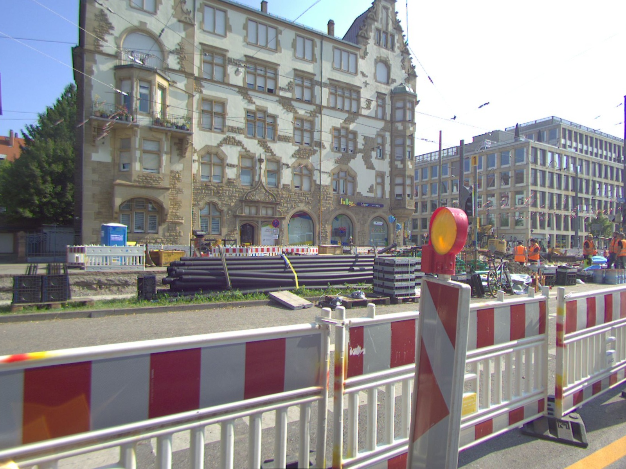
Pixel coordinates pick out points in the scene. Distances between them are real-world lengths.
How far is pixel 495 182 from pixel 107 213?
228 feet

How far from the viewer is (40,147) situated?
4059 cm

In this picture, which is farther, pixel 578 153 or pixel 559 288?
pixel 578 153

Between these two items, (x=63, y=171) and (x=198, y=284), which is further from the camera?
(x=63, y=171)

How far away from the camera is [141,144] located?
2446cm

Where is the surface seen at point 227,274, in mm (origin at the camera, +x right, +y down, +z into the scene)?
(-1785, 804, 7986)

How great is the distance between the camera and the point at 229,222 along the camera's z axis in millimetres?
28664

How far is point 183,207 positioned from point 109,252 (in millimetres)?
12194

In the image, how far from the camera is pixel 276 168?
102 feet

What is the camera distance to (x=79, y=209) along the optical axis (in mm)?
23452

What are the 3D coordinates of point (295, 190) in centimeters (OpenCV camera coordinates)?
(-147, -349, 3174)

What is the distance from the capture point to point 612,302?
4.14m

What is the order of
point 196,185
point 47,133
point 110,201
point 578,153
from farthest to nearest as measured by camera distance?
point 578,153
point 47,133
point 196,185
point 110,201

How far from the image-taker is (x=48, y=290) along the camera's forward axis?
648 centimetres

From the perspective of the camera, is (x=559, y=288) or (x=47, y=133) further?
(x=47, y=133)

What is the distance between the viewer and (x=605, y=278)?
47.6 feet

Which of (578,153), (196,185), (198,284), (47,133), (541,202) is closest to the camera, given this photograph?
(198,284)

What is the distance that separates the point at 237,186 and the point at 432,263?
28.4 metres

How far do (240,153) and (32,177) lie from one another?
1042 inches

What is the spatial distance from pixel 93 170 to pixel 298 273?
67.2 ft

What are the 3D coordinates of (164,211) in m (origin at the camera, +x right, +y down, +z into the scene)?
(-9.82, -1.48, 25.23)

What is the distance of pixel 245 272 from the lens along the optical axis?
8.22 m

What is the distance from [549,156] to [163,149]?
7359 cm
